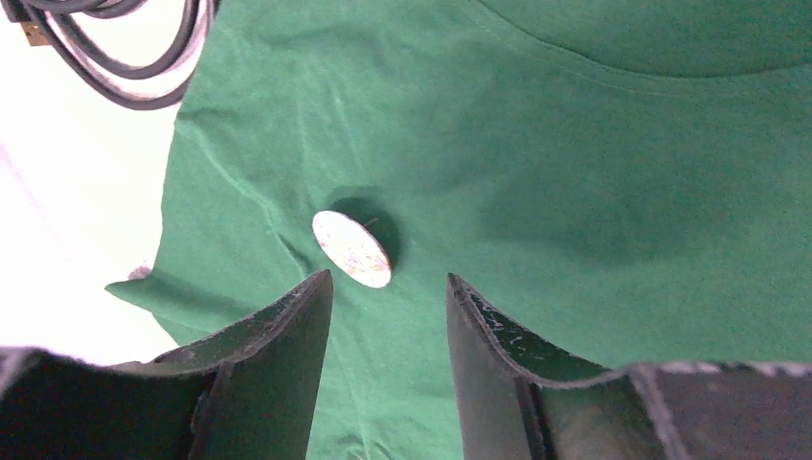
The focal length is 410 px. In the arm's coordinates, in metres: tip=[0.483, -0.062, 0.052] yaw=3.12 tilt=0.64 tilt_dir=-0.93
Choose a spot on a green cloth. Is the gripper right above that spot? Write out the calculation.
Green cloth: at (575, 192)
Spot straight below the gripper: (423, 246)
Error right in the picture: about 0.056 m
Error up in the picture: about 0.032 m
Picture right, in the arm's axes = (cos(yaw), sin(yaw)) = (cos(3.12), sin(3.12)) = (-1.000, 0.022)
Picture up, in the arm's axes = (-sin(yaw), cos(yaw)) = (-0.022, -1.000)
Move = error right * picture right + error up * picture up = 0.056 * (-1.000, 0.022) + 0.032 * (-0.022, -1.000) = (-0.057, -0.031) m
Target = tip + move = (0.483, -0.062) + (-0.057, -0.031) = (0.426, -0.093) m
Distance to move = sqrt((-0.057)^2 + (-0.031)^2) = 0.065 m
Lined up (within 0.02 m)? 0.065 >= 0.02, so no
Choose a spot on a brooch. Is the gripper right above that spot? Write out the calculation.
Brooch: at (351, 249)
Spot straight below the gripper: (423, 246)
Error right in the picture: about -0.030 m
Error up in the picture: about -0.005 m
Picture right, in the arm's axes = (cos(yaw), sin(yaw)) = (cos(3.12), sin(3.12)) = (-1.000, 0.022)
Picture up, in the arm's axes = (-sin(yaw), cos(yaw)) = (-0.022, -1.000)
Move = error right * picture right + error up * picture up = -0.030 * (-1.000, 0.022) + (-0.005) * (-0.022, -1.000) = (0.030, 0.004) m
Target = tip + move = (0.483, -0.062) + (0.030, 0.004) = (0.513, -0.058) m
Distance to move = sqrt(0.030^2 + 0.004^2) = 0.030 m
Lined up (within 0.02 m)? 0.030 >= 0.02, so no
